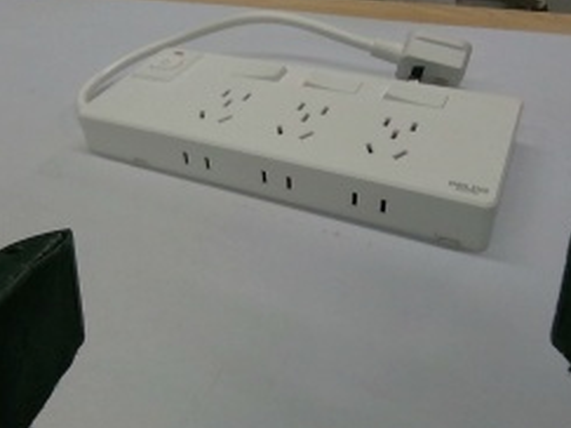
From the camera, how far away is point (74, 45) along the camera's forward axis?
0.402m

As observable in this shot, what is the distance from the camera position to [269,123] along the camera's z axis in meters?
0.248

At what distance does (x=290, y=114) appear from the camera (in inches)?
9.93

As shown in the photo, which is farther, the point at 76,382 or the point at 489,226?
the point at 489,226

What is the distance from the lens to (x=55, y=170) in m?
0.273

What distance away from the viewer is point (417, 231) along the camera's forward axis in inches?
8.54

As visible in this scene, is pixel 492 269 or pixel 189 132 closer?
pixel 492 269

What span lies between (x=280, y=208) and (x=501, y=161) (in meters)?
0.097

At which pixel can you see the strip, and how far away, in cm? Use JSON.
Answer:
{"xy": [301, 144], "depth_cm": 23.3}

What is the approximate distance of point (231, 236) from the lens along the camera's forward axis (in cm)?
22.6

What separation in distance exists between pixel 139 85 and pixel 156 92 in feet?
0.048

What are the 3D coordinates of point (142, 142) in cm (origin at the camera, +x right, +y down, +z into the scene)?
(-7.4, -3.7, 26.1)

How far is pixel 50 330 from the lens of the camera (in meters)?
0.081

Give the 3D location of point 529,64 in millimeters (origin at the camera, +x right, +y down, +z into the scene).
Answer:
(155, -95, 327)

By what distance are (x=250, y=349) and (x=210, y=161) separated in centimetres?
10.0

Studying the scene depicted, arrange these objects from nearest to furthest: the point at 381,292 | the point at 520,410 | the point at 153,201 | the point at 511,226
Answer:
the point at 520,410 → the point at 381,292 → the point at 511,226 → the point at 153,201

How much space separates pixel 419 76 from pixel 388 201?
106 millimetres

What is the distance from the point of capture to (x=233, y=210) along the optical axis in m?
0.239
